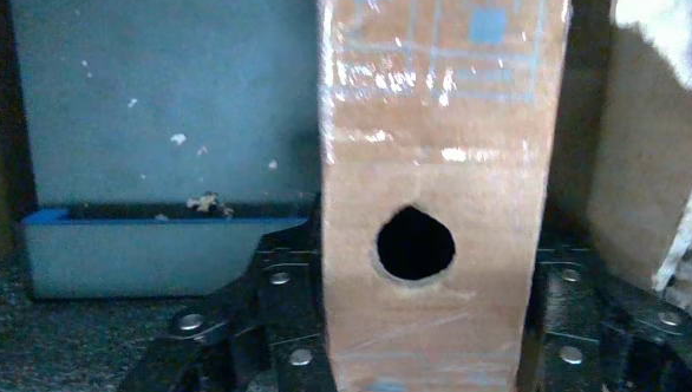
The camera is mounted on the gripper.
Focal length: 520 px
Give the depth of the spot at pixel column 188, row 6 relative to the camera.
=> Roughly 25.5 centimeters.
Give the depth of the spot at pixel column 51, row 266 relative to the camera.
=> Roughly 27.5 centimeters.
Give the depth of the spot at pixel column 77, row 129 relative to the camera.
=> Roughly 27.1 centimeters.
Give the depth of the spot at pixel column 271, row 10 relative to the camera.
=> Roughly 25.5 centimeters.
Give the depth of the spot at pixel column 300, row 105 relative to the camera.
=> Roughly 26.8 centimeters.
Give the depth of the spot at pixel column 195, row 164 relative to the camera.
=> Roughly 27.6 centimeters.
